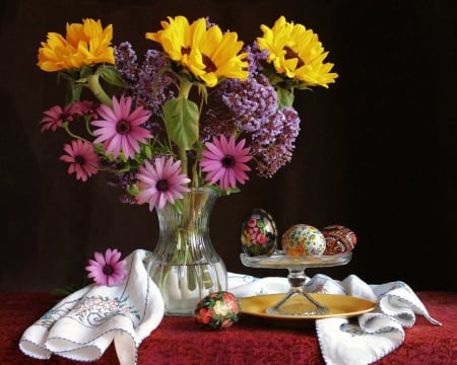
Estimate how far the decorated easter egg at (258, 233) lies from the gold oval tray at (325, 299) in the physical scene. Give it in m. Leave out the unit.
0.15
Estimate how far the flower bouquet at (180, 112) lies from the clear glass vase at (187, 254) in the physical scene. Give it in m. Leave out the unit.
0.20
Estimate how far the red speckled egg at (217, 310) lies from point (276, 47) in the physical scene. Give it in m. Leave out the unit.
0.35
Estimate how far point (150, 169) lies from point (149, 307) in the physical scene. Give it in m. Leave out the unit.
0.18
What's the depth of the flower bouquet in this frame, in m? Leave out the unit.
1.54
